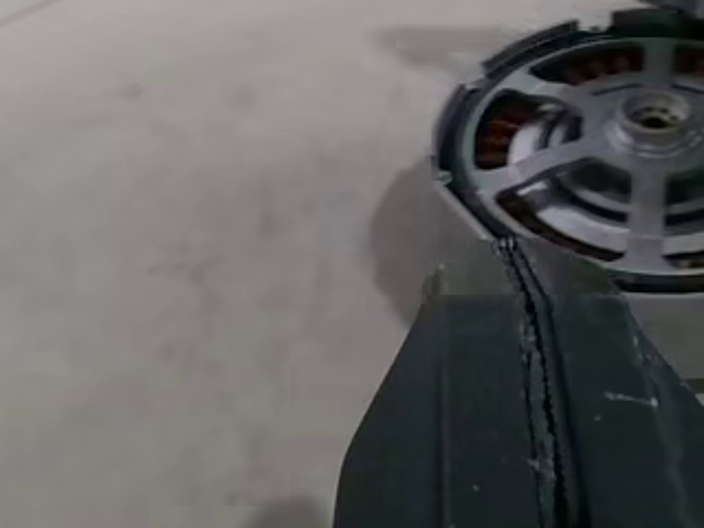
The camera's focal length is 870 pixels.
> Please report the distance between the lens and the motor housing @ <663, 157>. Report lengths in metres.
Roughly 0.169 m.
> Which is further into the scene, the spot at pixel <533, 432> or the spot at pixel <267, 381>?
Farther: the spot at pixel <267, 381>
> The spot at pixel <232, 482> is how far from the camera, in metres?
0.179 m from the camera.
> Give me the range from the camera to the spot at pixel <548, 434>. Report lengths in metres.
About 0.064 m from the camera.
